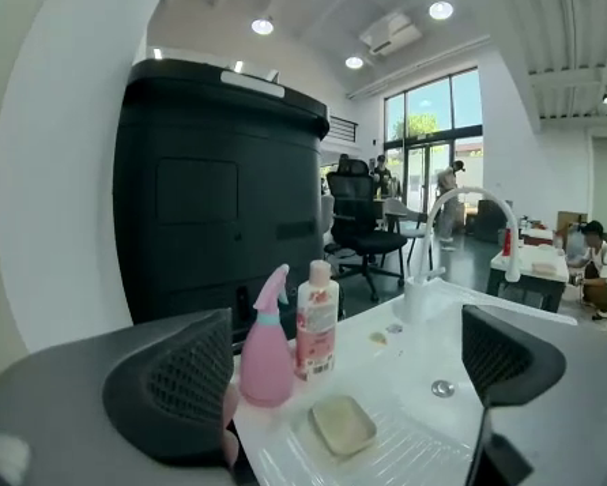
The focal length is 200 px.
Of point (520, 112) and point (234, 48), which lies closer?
point (520, 112)

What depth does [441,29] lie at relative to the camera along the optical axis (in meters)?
2.600

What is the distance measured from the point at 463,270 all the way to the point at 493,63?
485.5cm

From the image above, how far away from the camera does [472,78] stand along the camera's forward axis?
9.469 feet

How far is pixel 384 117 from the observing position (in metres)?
5.606

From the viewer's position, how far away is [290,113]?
40.5cm

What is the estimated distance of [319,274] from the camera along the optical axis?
297 millimetres

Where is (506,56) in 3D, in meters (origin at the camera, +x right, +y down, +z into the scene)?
(1.891, -1.806, 0.849)

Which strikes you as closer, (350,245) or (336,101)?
(350,245)

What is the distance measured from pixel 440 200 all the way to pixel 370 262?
4.524 feet

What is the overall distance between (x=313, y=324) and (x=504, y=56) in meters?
2.698

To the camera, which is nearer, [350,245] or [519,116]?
[350,245]

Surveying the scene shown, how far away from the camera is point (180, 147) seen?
34.0 cm

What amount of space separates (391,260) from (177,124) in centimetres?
234.2

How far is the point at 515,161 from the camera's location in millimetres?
2549

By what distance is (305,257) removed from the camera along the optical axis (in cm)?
54.9

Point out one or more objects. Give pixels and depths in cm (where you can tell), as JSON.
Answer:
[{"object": "pink spray bottle", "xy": [267, 357], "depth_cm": 28.2}, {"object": "soap bar", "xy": [343, 425]}]

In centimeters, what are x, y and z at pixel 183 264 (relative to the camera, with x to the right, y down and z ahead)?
(-23.1, 4.6, 39.0)
